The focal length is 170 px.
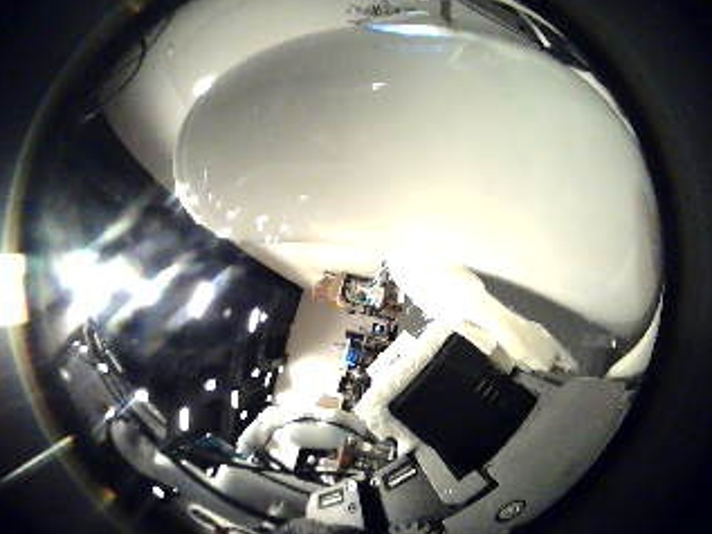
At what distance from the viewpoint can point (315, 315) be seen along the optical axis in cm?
533.7

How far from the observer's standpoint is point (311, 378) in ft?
15.834

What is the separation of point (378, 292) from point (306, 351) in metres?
4.554

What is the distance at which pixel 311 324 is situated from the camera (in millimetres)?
5288

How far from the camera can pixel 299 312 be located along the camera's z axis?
5477 millimetres

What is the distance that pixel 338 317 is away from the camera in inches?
202.87

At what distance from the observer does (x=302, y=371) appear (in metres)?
4.924

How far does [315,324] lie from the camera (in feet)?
17.233

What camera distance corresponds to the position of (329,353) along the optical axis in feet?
16.214

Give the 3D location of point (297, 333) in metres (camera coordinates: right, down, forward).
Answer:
(-1.932, 2.214, 5.303)

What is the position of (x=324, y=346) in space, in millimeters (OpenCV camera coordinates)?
(-977, 2506, 5023)

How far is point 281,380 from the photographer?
492.8cm

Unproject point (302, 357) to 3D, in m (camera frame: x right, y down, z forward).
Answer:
(-1.749, 2.985, 5.047)
